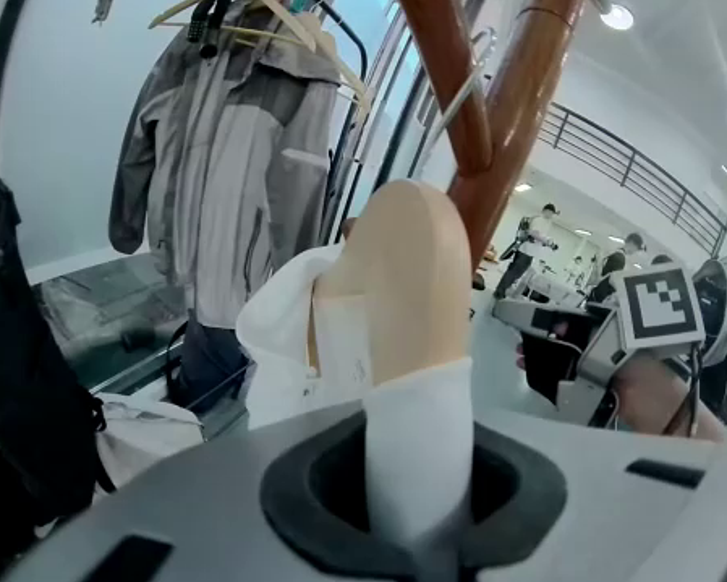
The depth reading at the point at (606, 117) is two hundred forty-nine centimetres.
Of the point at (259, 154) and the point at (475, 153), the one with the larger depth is the point at (259, 154).
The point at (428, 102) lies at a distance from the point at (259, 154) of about three hundred twenty-two centimetres.
